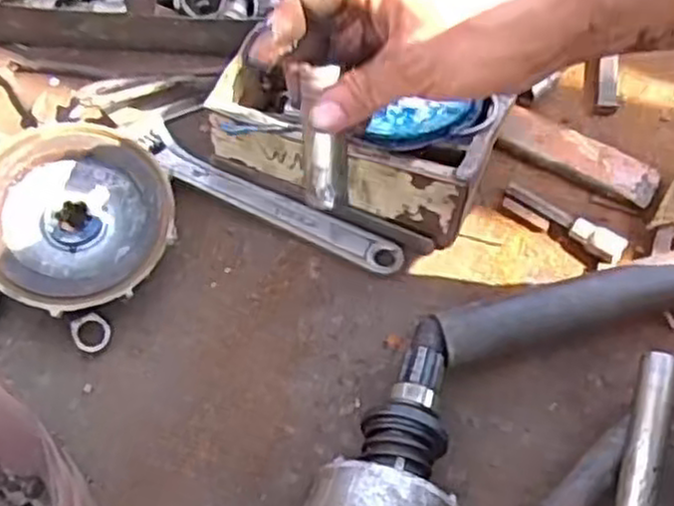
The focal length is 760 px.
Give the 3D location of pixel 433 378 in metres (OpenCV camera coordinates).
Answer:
(0.061, 0.079, 0.482)

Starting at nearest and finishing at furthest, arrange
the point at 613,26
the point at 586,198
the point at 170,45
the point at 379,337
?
the point at 613,26
the point at 379,337
the point at 586,198
the point at 170,45

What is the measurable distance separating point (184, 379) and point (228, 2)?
340mm

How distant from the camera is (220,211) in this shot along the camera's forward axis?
607mm

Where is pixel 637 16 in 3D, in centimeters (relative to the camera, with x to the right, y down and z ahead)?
(14.3, -11.2, 36.5)

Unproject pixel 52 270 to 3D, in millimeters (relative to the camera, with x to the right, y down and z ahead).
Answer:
(-209, 13, 547)

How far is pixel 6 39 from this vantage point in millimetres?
695

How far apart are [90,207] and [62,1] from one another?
213mm

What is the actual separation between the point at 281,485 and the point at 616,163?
36.2 centimetres

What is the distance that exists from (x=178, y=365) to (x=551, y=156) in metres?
0.337

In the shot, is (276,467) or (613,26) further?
(276,467)

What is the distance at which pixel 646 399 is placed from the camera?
47.4cm

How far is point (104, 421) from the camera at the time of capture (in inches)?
20.02

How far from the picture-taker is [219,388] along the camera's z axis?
0.522 meters

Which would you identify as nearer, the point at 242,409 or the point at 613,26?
the point at 613,26

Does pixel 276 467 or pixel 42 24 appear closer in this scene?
pixel 276 467

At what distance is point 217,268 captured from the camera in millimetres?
576

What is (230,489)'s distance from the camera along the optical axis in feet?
1.602

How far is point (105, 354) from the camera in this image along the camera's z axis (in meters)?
0.535

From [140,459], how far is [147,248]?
14.9 cm

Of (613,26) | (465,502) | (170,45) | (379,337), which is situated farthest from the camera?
(170,45)

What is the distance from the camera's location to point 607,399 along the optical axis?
523mm

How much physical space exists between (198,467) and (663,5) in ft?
1.244
